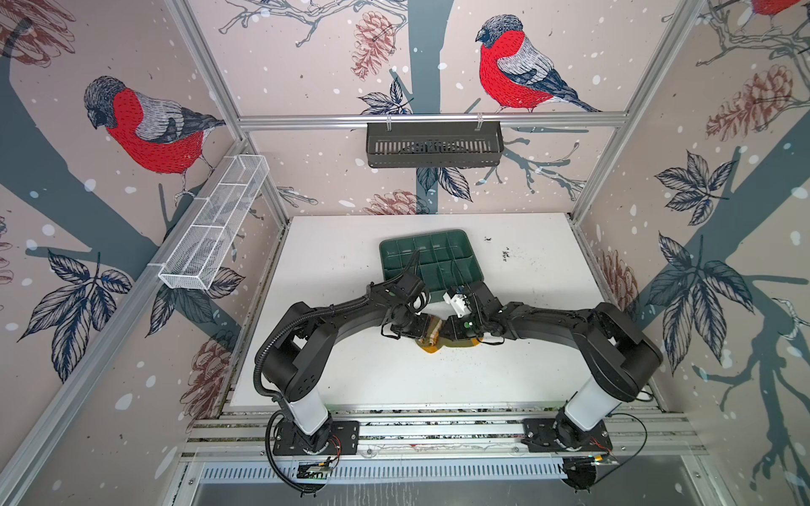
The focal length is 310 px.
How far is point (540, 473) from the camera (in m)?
0.70
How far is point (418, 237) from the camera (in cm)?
105.7
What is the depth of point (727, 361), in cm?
65.2
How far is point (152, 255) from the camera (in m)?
0.65
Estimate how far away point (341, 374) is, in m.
0.84
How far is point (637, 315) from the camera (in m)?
0.93
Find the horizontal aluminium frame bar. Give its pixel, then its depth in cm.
(572, 119), 93.2 cm
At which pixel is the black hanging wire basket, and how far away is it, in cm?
(388, 145), 95.2 cm
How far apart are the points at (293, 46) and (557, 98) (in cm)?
76.2
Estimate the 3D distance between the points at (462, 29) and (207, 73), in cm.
68.3
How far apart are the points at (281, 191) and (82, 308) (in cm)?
71.8
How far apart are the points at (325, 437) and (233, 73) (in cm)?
96.9
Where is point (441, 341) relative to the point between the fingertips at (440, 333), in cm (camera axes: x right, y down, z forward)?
0.3, 1.7, -1.6
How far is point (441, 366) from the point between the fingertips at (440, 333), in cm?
8.8
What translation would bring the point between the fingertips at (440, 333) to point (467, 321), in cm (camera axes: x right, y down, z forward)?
6.1, -6.2, -10.1
